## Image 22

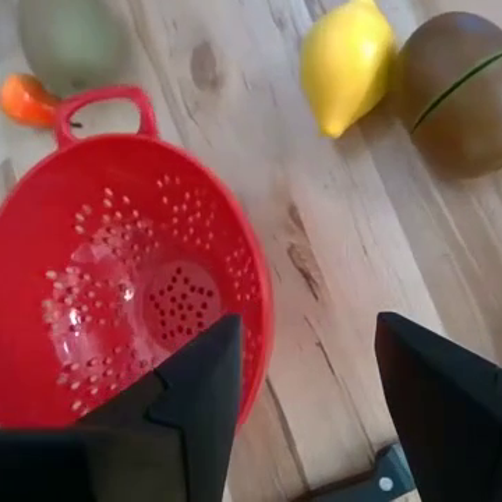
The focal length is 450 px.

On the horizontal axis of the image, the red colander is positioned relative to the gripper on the left.
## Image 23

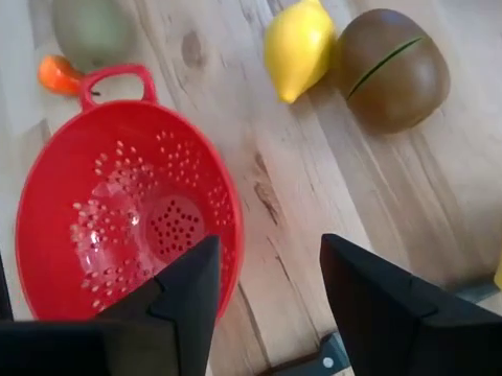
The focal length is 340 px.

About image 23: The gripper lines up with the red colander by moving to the left.
